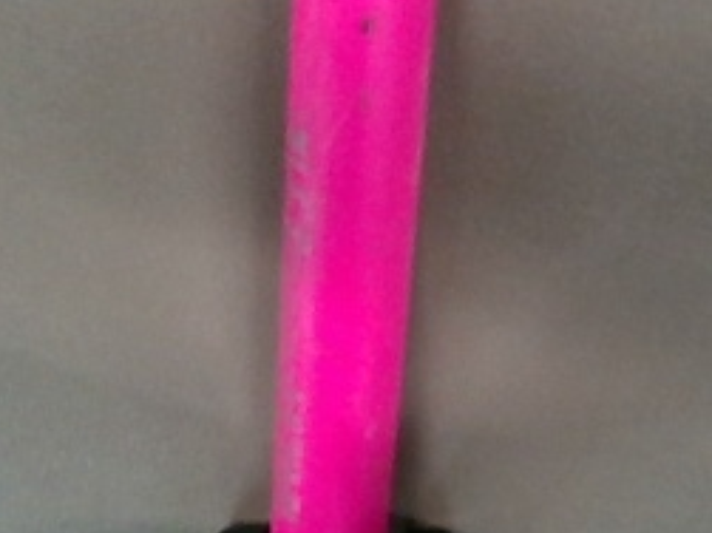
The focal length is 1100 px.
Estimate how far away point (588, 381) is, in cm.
14.3
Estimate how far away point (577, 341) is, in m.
0.14
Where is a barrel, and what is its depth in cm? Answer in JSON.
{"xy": [358, 231], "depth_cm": 12.0}
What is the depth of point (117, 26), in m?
0.13
